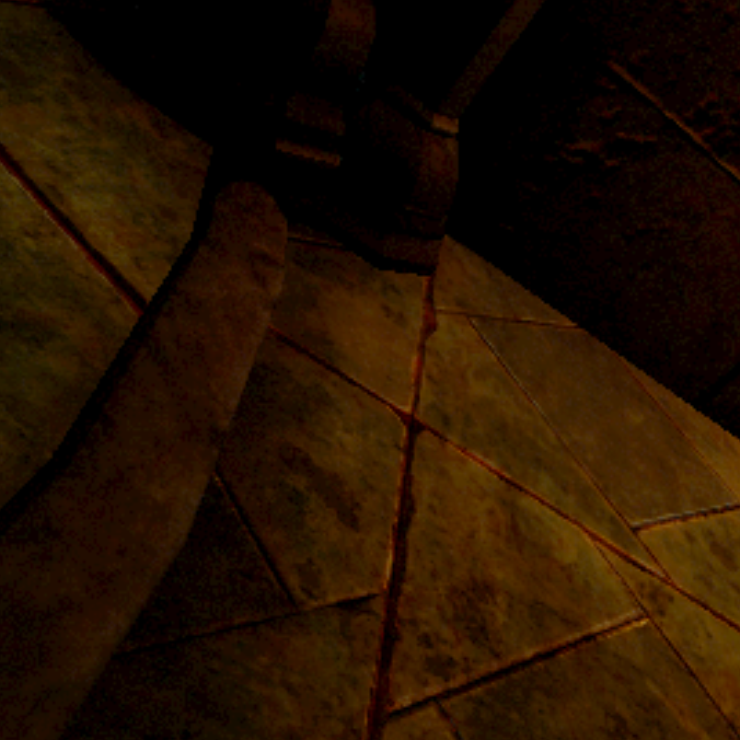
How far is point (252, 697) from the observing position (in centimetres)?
99

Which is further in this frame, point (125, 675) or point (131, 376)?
point (131, 376)

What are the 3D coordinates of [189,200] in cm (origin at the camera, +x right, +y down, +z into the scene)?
(-33, -30, 160)

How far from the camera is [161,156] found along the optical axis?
1659 millimetres

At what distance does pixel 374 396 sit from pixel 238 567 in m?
0.58

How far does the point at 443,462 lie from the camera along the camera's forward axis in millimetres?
1609

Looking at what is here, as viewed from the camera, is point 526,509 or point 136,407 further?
point 526,509

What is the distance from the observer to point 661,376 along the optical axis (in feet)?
8.58

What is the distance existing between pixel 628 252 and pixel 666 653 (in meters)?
1.18

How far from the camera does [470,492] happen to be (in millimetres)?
1592

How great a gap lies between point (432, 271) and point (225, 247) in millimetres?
770

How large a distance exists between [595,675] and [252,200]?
104 cm

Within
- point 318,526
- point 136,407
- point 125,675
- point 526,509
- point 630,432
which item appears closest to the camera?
point 125,675

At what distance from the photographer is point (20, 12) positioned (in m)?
1.73

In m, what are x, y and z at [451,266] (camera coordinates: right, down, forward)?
(0.20, -0.25, 2.31)

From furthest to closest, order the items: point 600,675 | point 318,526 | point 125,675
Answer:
point 600,675 → point 318,526 → point 125,675

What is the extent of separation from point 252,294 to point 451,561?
1.77 feet

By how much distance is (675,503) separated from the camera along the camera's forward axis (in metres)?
2.09

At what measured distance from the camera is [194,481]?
105 cm

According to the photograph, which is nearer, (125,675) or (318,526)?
(125,675)

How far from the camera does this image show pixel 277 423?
4.58 ft

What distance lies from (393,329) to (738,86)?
1053mm

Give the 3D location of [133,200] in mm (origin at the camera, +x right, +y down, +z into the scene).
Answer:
(-400, -277, 1490)
